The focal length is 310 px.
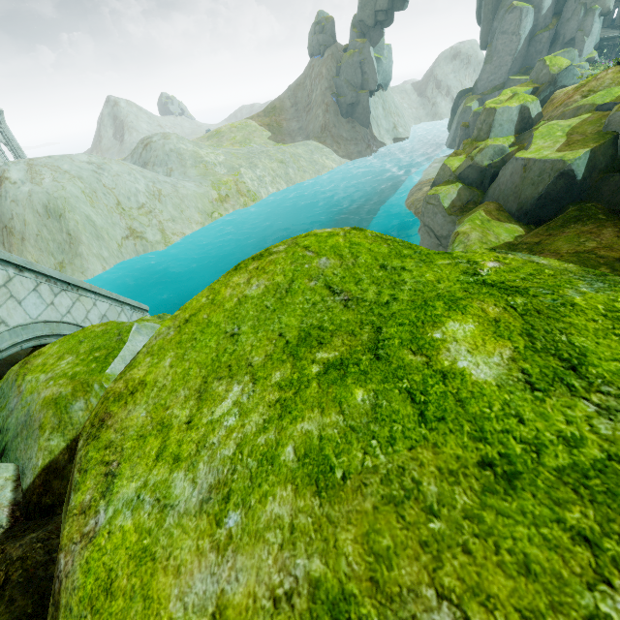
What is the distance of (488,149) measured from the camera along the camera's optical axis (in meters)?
17.6

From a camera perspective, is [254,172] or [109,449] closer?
[109,449]

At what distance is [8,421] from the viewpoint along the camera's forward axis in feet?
13.2

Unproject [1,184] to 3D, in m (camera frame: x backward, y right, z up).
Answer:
(-24.56, -24.45, 9.94)

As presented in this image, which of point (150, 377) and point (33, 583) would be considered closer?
point (150, 377)

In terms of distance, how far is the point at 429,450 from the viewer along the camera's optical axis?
2.52ft

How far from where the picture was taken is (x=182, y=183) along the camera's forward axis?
33344 millimetres

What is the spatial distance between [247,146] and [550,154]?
4305 cm

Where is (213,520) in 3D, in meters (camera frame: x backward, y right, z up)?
(-0.86, -0.27, -0.59)

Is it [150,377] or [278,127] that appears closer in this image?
[150,377]

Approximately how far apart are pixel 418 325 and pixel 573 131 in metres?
20.1

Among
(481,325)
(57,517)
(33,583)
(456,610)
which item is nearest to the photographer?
(456,610)

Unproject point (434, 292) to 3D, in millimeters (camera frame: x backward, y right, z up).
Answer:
(-1288, 517, 74)

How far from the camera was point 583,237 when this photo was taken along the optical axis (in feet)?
35.1

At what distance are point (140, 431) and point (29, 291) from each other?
19.5 ft

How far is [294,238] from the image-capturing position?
2250 millimetres

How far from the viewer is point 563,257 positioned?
1005 cm

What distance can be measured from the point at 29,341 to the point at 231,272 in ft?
18.0

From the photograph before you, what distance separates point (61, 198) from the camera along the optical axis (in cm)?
2512

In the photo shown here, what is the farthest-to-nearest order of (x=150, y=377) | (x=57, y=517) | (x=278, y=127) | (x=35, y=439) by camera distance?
(x=278, y=127) → (x=35, y=439) → (x=57, y=517) → (x=150, y=377)

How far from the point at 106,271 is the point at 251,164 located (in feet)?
73.2

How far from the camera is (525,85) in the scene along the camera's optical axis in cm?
2448

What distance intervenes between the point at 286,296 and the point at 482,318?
0.94 metres
